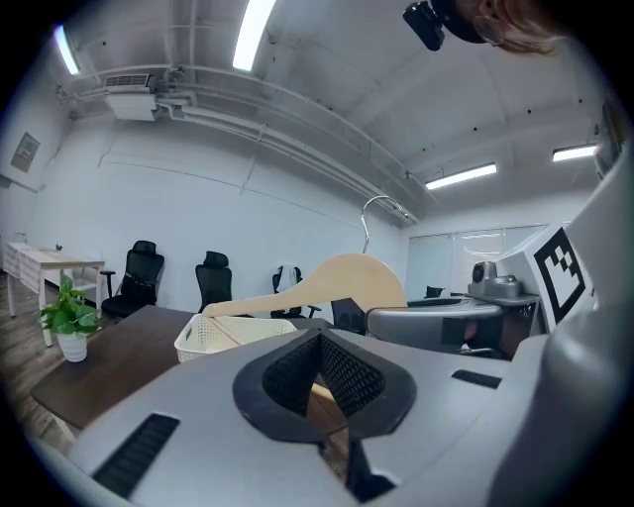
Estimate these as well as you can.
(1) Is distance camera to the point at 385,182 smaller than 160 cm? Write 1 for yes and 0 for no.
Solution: 0
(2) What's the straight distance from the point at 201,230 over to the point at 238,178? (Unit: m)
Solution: about 0.913 m
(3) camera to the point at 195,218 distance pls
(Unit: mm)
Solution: about 1655 mm
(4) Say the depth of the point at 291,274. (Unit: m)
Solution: about 2.143 m
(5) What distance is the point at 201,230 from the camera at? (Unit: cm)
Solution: about 169.8 cm
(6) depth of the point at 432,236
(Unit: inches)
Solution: about 115.9 in
